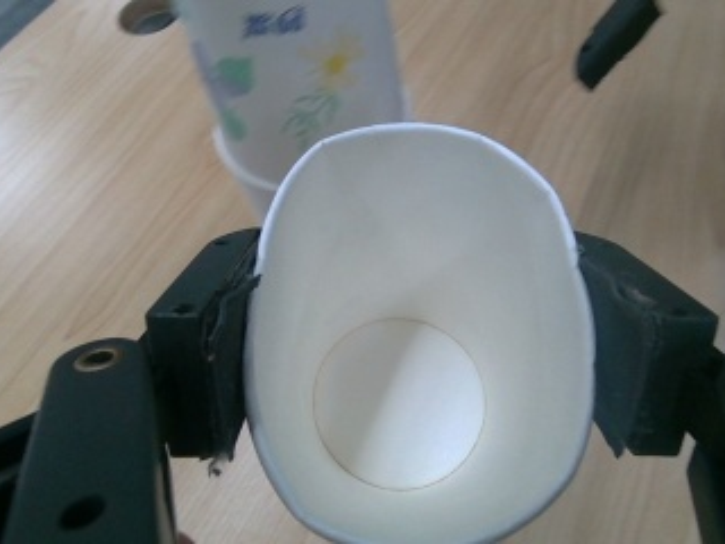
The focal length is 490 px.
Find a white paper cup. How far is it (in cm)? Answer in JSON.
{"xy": [420, 345], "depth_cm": 15.5}
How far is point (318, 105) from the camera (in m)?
0.141
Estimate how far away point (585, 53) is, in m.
0.206
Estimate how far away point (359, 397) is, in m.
0.146
